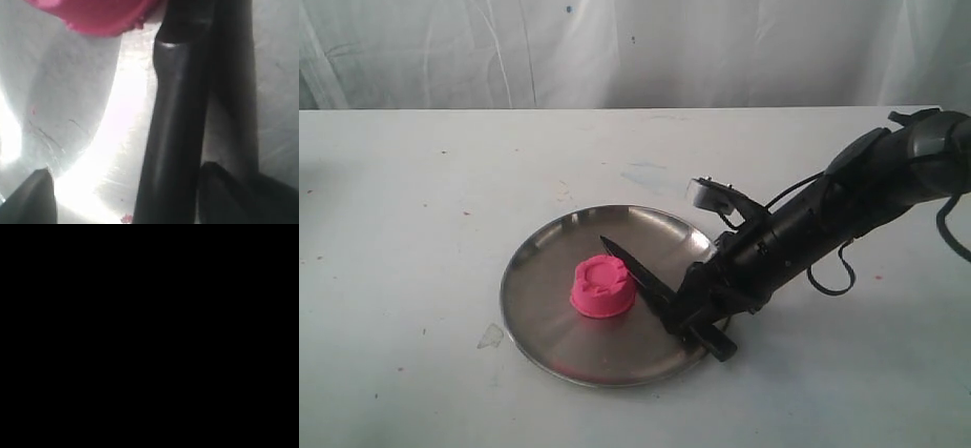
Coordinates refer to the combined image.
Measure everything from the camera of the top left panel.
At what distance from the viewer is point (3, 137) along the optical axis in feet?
0.574

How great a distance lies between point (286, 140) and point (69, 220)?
3.64 inches

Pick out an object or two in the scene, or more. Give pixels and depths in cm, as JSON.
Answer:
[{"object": "black knife", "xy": [173, 174], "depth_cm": 9.6}]

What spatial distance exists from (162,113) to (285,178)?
41mm

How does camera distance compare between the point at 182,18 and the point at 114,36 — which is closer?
the point at 182,18

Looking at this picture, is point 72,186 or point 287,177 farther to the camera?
point 72,186

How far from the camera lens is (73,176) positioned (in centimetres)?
15.2

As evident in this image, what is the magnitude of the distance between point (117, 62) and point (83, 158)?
0.043m

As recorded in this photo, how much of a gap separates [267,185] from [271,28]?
0.153 ft

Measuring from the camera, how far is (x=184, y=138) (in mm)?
96

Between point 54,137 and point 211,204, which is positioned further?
point 54,137

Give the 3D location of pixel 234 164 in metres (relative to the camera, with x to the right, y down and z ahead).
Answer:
(0.026, 0.017, 0.115)

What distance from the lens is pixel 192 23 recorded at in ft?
0.336

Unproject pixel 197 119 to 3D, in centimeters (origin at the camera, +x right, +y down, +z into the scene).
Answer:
(1.3, 0.2, 9.7)

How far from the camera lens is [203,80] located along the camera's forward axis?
0.098 meters

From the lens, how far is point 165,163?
96 millimetres

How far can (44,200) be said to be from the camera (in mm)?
100

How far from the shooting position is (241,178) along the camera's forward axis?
11.4cm
